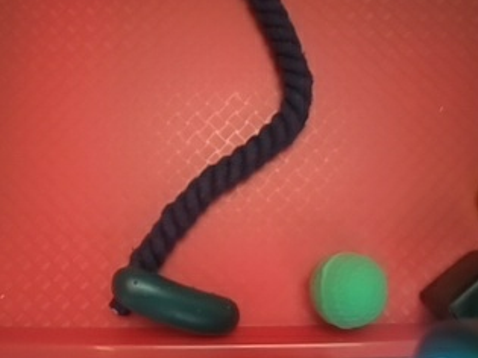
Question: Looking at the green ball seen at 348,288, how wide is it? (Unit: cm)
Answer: Roughly 4.1 cm

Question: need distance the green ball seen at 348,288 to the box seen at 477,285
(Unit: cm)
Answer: Roughly 6.4 cm

